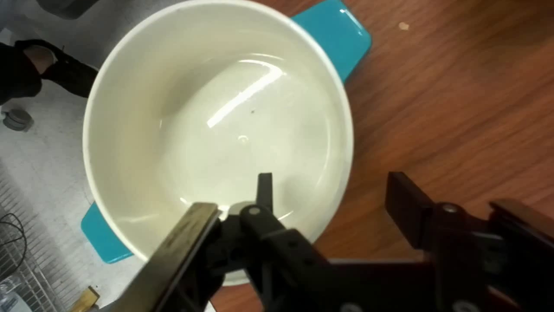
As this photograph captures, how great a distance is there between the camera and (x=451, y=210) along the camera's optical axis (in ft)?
0.399

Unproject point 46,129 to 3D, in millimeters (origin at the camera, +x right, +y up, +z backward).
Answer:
(-777, 90, -1068)

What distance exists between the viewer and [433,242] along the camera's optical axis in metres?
0.098

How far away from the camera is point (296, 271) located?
0.275 ft

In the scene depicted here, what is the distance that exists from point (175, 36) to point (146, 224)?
3.81 inches

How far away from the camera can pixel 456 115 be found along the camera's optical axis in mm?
181

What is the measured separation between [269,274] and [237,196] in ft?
0.342

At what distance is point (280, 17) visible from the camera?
4.91 inches

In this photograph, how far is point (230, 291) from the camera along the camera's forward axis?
21.0 cm

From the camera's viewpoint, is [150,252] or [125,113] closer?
[150,252]

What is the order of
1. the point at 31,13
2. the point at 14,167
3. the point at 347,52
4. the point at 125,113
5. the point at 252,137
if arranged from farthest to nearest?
1. the point at 14,167
2. the point at 31,13
3. the point at 252,137
4. the point at 125,113
5. the point at 347,52

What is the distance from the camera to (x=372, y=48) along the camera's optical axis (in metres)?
0.187

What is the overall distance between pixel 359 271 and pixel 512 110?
14.9cm

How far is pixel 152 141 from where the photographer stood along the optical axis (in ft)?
0.635

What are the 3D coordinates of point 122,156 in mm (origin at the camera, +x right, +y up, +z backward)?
(-84, 0, -171)

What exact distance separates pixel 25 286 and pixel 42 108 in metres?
0.626

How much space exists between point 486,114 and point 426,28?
0.059 metres

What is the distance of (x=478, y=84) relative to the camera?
178 millimetres

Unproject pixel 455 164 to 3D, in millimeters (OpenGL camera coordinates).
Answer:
(102, -4, -183)

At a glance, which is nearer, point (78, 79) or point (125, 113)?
point (125, 113)

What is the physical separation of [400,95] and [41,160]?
1.249 meters

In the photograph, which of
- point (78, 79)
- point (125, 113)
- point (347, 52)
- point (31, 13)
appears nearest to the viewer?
point (347, 52)
